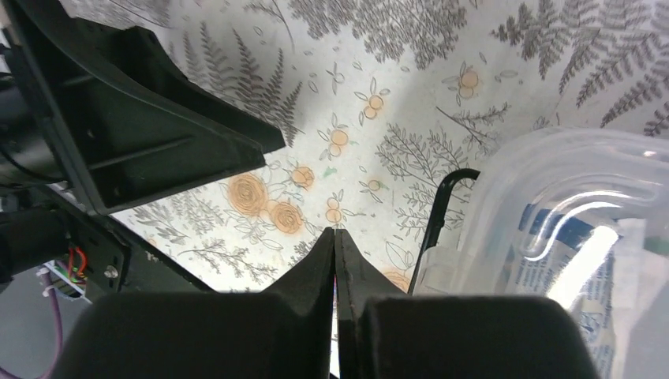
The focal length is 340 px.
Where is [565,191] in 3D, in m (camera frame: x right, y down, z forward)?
(0.060, -0.001, 0.089)

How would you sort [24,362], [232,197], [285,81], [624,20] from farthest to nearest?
[24,362]
[232,197]
[285,81]
[624,20]

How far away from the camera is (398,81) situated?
0.743ft

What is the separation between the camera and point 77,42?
153 mm

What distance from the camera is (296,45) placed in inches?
9.62

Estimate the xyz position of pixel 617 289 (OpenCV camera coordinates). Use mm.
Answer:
(84, 29, 102)

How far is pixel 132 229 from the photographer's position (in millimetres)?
357

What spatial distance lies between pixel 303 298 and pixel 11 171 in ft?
0.687

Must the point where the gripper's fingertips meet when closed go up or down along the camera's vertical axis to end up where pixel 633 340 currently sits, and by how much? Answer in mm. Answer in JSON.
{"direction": "down", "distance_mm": 27}

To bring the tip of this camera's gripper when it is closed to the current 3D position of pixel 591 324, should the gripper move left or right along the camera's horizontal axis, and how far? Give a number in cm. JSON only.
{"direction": "right", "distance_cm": 8.1}

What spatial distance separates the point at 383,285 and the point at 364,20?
0.195 m

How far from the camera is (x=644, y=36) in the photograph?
0.178 meters

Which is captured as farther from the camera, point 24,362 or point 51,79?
point 24,362

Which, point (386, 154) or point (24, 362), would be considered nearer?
point (386, 154)

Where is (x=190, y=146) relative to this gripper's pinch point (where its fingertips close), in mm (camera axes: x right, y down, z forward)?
(-74, -42, 22)

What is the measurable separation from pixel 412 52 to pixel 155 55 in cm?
16.6

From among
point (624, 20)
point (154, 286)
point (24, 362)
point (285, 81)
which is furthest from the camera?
point (24, 362)

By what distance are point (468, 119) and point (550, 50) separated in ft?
0.186

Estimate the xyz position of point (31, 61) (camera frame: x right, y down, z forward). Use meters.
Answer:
(-0.132, -0.057, 0.145)

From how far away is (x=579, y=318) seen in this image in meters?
0.106

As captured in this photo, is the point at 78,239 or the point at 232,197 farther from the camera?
the point at 78,239

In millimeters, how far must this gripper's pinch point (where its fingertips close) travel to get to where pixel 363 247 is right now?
122

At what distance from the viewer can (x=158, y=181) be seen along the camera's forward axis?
6.90 inches

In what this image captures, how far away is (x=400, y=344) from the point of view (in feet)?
0.100

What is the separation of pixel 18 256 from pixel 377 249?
0.352 metres

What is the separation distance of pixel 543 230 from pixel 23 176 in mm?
256

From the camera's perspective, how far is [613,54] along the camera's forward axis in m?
0.184
